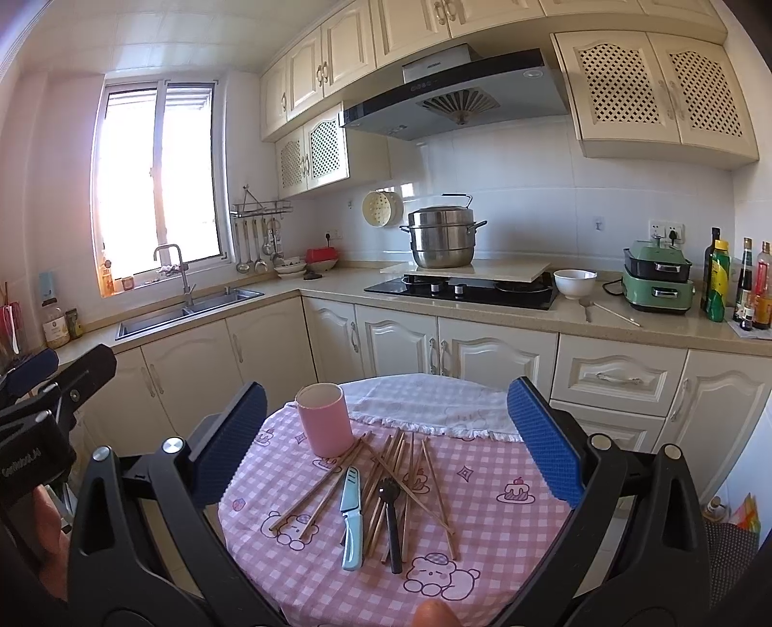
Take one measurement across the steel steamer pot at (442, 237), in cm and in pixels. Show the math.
Real span: about 29.2 cm
Opposite edges: (412, 254), (473, 219)
Span in pixels = sqrt((473 - 412)^2 + (254 - 219)^2) = 70 px
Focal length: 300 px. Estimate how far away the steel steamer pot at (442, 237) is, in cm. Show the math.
Distance from the camera = focal length * real span / span in pixels = 300 * 29.2 / 70 = 125.1 cm
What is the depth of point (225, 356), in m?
1.20
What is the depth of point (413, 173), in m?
1.55
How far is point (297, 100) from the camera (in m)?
1.39
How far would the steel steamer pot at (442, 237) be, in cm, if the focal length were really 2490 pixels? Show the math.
Distance from the camera = focal length * real span / span in pixels = 2490 * 29.2 / 70 = 1038.7 cm
